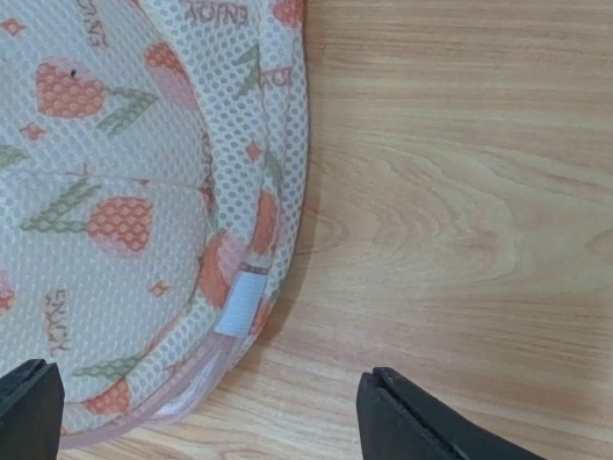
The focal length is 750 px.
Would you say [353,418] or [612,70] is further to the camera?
[353,418]

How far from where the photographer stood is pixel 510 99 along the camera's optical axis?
0.815ft

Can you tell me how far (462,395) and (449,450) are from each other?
0.512ft

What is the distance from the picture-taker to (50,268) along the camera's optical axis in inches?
8.17

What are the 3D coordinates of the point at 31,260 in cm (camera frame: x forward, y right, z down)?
(20.4, -7.8, 0.9)

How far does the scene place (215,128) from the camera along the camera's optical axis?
0.800 feet

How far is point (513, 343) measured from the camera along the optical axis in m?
0.245

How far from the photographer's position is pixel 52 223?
0.207 m

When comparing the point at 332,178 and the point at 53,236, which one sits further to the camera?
the point at 332,178

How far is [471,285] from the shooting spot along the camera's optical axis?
250 millimetres

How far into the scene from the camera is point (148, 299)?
22.8cm

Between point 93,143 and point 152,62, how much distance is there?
0.035 meters

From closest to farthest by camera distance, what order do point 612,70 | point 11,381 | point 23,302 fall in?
point 11,381, point 23,302, point 612,70

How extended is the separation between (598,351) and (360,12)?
0.441 feet

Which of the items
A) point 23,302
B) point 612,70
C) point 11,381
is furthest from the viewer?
point 612,70

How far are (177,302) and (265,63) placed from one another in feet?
0.274

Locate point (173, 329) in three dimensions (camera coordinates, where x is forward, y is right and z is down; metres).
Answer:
(0.237, -0.043, 0.032)

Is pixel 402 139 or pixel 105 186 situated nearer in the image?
pixel 105 186

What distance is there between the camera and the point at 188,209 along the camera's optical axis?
9.28 inches

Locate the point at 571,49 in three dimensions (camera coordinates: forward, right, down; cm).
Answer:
(24.3, 7.8, -5.4)

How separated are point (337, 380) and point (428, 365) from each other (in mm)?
33

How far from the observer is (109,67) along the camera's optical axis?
0.221 m
